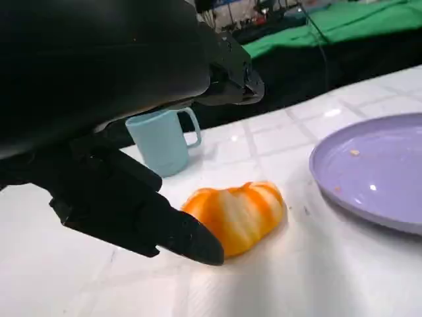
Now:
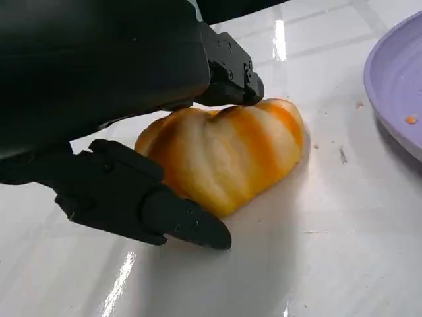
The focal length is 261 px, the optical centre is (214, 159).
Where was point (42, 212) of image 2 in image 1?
[90, 274]
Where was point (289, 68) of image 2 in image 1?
[262, 162]
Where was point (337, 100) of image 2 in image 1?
[297, 181]
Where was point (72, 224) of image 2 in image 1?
[125, 277]
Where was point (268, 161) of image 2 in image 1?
[268, 215]
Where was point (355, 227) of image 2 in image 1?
[321, 245]
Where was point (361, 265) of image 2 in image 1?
[327, 262]
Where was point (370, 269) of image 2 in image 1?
[331, 263]
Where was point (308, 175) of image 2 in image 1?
[289, 223]
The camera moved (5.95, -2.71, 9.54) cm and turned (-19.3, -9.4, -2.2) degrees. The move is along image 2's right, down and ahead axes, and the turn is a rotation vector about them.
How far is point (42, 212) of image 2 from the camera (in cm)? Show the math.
Match in image 1: (90, 274)
Lens distortion: small
Corrected for the turn = (90, 274) rotated by (19.3, 9.4, 2.2) degrees = (144, 172)
Disparity in x = 144 - 42 = 102 px
Pixels from centre = 144 - 214 = -70 px
Depth = (focal length * move right - pixels from centre * move ahead) / disparity = (261 * 5.95 - (-70) * 9.54) / 102 = (1552.95 - (-667.8)) / 102 = 2220.75 / 102 = 21.8 cm
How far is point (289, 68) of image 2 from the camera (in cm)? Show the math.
Match in image 1: (262, 162)
Lens distortion: small
Corrected for the turn = (262, 162) rotated by (19.3, 9.4, 2.2) degrees = (314, 72)
Disparity in x = 314 - 289 = 25 px
Pixels from centre = 314 - 214 = 100 px
Depth = (focal length * move right - pixels from centre * move ahead) / disparity = (261 * 5.95 - 100 * 9.54) / 25 = (1552.95 - 954) / 25 = 598.95 / 25 = 24.0 cm
